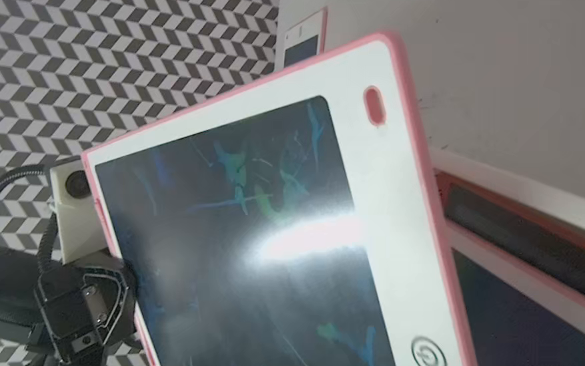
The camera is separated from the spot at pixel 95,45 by 28.9 in.
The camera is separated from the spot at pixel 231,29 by 31.8 in.
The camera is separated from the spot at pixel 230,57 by 32.1 in.
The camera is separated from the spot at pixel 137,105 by 30.3 in.
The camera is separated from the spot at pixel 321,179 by 5.8 in.
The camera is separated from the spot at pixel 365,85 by 4.8 in.
